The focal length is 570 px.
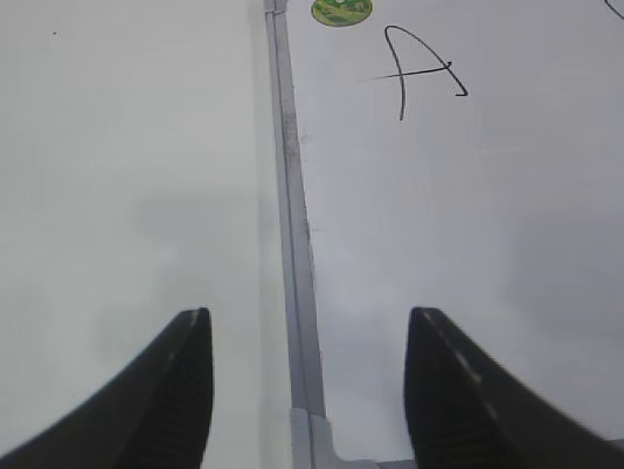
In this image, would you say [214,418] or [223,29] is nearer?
[214,418]

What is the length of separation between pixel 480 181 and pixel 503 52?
14.6cm

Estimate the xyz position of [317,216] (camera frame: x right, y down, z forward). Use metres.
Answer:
(0.004, -0.012, 0.393)

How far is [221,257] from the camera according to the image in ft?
1.242

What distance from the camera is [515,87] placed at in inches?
17.89

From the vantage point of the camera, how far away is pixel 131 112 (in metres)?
0.464

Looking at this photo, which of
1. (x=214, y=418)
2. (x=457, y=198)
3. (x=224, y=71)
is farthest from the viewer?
(x=224, y=71)

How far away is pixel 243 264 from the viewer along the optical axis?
0.375 metres

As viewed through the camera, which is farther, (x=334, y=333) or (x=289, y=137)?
(x=289, y=137)

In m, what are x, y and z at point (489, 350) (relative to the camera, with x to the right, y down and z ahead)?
(0.100, 0.065, 0.333)

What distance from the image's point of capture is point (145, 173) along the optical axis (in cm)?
42.5

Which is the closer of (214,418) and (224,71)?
(214,418)

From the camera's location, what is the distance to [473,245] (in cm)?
37.3

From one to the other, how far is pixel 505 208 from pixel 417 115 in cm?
10.4

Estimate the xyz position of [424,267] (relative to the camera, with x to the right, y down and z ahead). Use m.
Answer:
(0.071, 0.020, 0.366)

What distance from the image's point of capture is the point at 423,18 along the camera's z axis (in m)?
0.513

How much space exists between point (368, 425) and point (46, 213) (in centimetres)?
26.5

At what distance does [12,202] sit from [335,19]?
1.034 feet

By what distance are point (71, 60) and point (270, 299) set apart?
312mm

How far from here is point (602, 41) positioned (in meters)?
0.480

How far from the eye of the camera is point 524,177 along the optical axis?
40.2 cm

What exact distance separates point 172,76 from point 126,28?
0.299 ft

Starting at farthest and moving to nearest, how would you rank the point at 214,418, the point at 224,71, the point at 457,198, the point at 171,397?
the point at 224,71 → the point at 457,198 → the point at 214,418 → the point at 171,397
